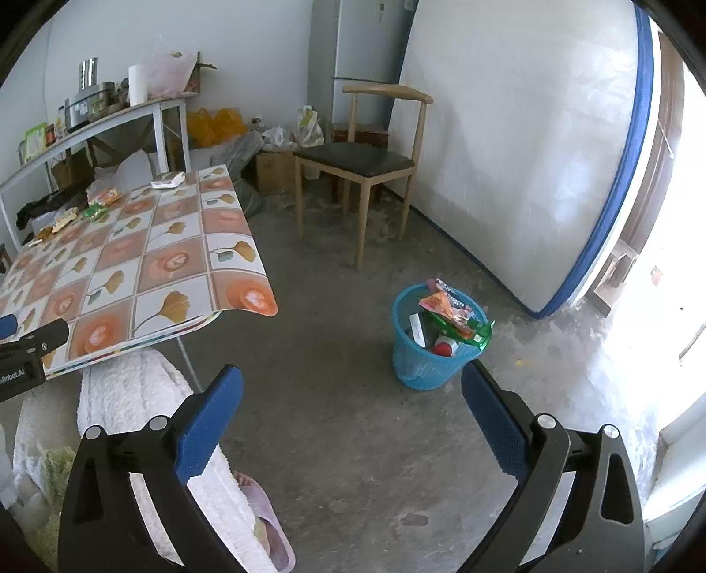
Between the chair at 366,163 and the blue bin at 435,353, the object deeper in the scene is the chair.
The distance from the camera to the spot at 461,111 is 103 cm.
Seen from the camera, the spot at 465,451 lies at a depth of 56 cm.
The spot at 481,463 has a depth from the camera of 53 cm.
